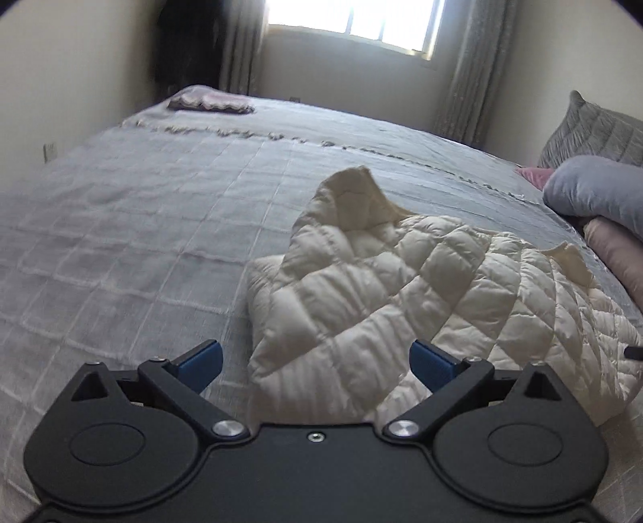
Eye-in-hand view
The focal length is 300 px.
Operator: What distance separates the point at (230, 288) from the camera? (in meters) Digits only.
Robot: 0.273
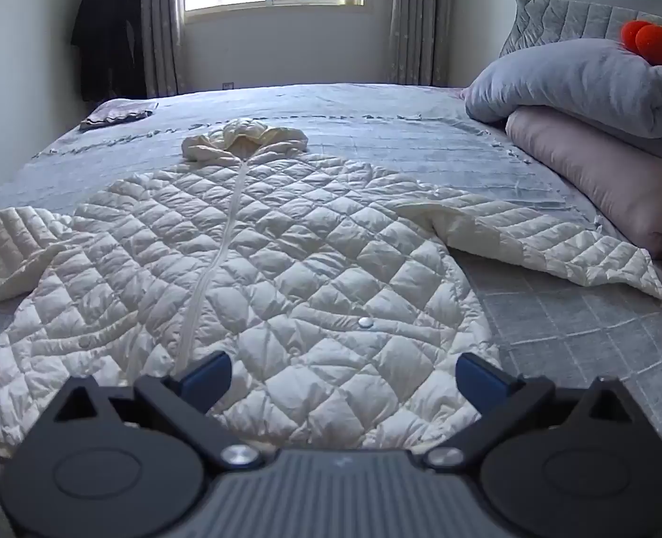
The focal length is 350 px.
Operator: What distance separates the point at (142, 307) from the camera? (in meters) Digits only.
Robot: 0.311
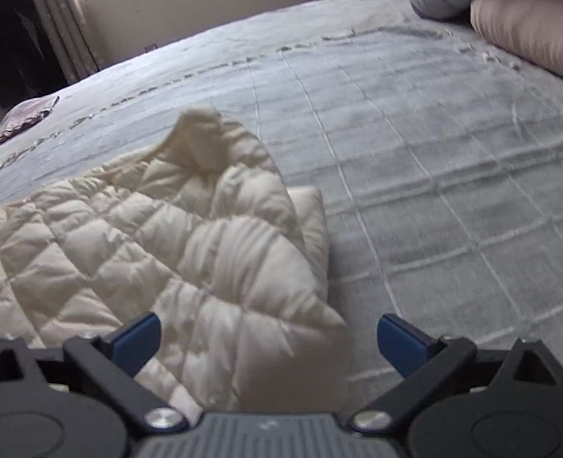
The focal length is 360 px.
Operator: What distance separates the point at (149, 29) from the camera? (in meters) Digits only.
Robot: 1.973
